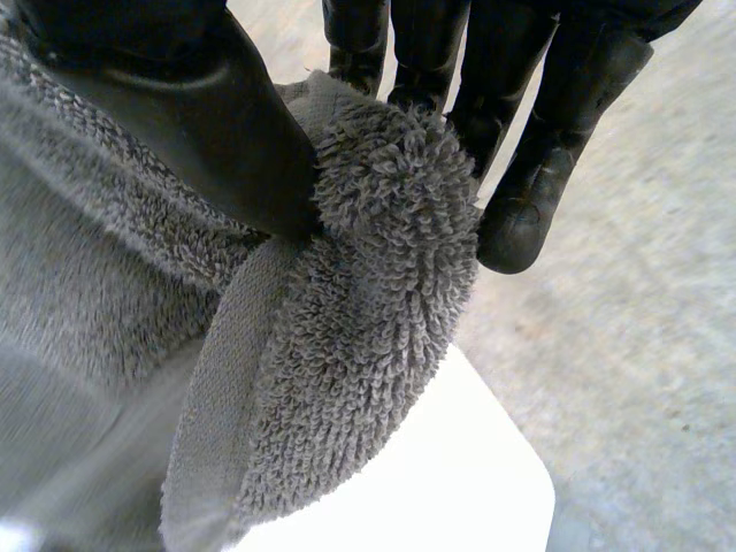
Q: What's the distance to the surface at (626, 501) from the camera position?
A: about 668mm
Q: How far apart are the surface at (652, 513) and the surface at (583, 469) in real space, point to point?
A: about 102mm
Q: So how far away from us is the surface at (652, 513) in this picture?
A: about 652mm
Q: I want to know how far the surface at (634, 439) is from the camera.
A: about 645mm
